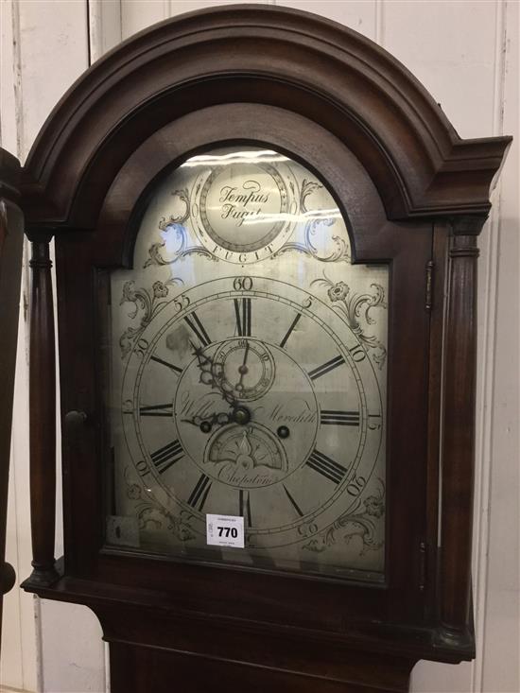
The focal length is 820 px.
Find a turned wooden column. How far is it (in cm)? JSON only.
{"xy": [458, 433], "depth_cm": 80.7}
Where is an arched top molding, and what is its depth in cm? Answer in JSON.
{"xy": [256, 77], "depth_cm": 81.5}
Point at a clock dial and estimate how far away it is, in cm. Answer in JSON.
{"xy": [249, 371], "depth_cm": 88.4}
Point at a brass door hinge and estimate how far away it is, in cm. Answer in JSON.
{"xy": [423, 565], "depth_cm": 82.8}
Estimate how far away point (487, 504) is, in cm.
108.1
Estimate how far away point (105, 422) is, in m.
0.923
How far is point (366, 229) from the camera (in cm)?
82.8
